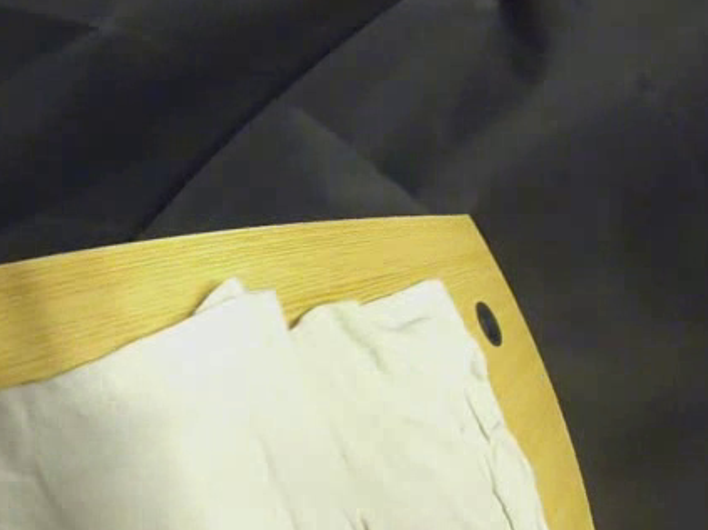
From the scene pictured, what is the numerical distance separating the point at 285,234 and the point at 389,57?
0.350 m

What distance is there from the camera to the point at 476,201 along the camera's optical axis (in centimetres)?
77.6

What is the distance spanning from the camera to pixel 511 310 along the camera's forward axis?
0.725 metres

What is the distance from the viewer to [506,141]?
0.694 meters

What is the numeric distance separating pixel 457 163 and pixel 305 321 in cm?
46.4

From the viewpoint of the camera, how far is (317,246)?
0.429 meters

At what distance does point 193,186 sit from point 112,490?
0.577 meters

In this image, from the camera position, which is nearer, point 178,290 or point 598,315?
point 178,290

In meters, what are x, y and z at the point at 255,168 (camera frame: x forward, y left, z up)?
(0.696, 0.121, 0.147)

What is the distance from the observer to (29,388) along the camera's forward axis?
190mm

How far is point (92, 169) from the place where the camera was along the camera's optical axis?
64.2 centimetres

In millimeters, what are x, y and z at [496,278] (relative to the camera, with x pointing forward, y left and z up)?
(737, -200, -11)

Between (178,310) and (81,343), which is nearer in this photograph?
(81,343)

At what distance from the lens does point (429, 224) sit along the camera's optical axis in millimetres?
640

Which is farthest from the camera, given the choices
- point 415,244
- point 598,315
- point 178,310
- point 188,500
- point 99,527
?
point 598,315

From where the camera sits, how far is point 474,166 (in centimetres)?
73.2

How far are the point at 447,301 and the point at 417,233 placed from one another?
0.101 meters

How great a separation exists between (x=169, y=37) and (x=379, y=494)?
1.693 feet

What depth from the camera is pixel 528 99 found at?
2.109ft

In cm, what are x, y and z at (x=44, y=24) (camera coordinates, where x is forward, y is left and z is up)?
(40.9, 25.4, 28.6)

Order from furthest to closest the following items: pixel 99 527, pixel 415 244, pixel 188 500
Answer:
pixel 415 244 > pixel 188 500 > pixel 99 527

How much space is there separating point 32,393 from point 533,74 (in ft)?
2.173

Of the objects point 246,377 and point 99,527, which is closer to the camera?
point 99,527
